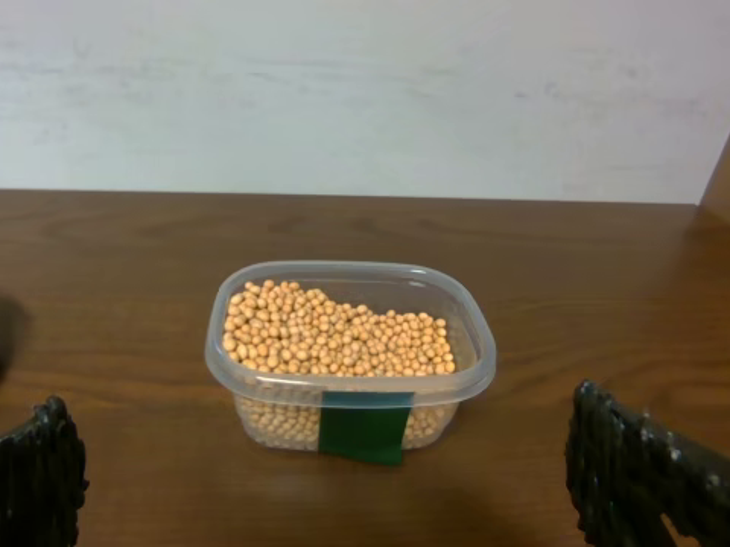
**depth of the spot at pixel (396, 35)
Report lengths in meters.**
0.545

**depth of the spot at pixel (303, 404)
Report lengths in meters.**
0.243

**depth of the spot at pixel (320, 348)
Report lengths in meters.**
0.282

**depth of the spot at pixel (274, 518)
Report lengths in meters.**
0.252

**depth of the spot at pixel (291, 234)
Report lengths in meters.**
0.524

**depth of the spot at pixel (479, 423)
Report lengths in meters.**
0.326

